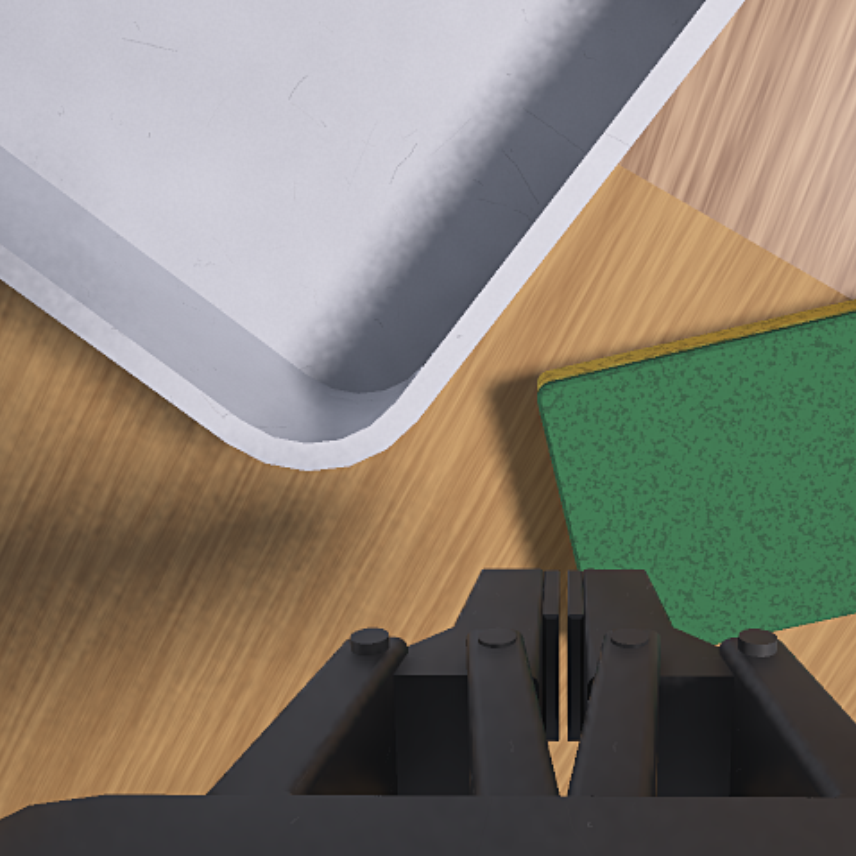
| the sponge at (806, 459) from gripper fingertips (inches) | 4.0 |
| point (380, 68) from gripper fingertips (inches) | 5.8 |
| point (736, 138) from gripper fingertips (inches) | 5.6 |
